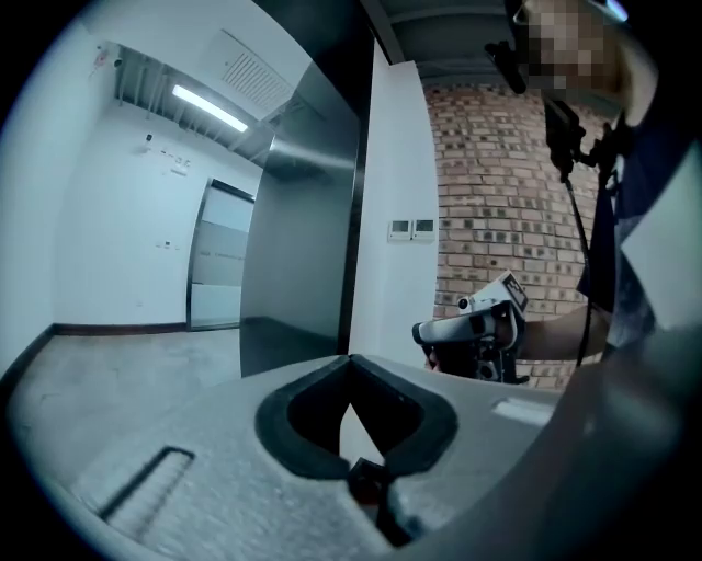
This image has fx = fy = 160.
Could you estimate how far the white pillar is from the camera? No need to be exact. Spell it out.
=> sixty-six centimetres
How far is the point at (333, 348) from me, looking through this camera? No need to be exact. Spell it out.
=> thirty-four centimetres
